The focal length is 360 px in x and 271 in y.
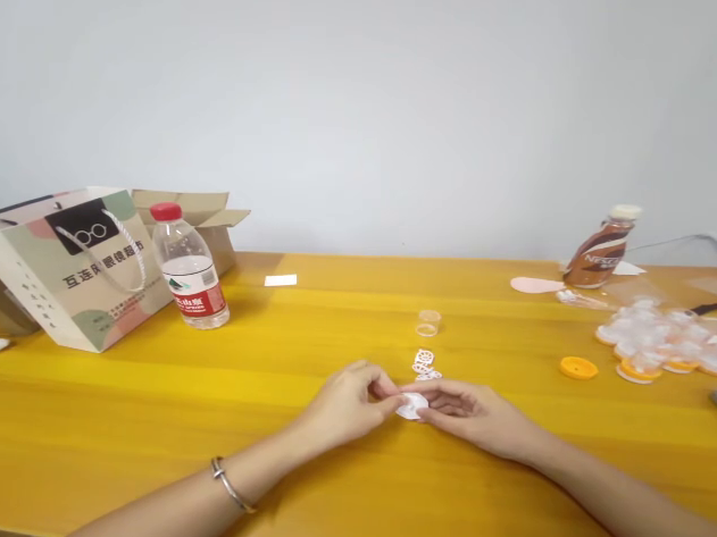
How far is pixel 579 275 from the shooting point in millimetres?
611

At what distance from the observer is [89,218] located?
0.39 metres

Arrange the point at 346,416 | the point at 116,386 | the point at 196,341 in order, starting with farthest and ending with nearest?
the point at 196,341
the point at 116,386
the point at 346,416

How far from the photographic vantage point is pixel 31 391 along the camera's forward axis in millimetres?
345

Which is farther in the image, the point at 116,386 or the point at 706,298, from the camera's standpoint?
the point at 706,298

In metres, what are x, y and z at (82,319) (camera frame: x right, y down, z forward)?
(-0.336, 0.081, 0.398)

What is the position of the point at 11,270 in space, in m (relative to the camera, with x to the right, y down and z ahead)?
(-0.373, 0.002, 0.349)

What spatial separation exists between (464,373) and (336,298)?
239mm

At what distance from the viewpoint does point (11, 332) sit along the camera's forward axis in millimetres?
460

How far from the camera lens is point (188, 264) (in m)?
0.43

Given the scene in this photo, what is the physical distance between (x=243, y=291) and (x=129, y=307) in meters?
0.18

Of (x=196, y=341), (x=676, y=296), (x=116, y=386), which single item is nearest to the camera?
(x=116, y=386)

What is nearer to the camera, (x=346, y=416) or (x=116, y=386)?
(x=346, y=416)

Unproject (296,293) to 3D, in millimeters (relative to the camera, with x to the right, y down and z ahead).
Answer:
(-104, 55, 577)

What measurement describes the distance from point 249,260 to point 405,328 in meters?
0.36

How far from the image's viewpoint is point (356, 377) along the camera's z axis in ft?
1.02

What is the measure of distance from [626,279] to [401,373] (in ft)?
1.55

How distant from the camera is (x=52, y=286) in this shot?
360mm

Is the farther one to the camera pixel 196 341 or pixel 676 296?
pixel 676 296

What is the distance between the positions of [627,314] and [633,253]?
46.7 centimetres

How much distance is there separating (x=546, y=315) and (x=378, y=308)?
238 mm

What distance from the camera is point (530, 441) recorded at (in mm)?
281

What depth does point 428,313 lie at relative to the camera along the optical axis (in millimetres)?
471
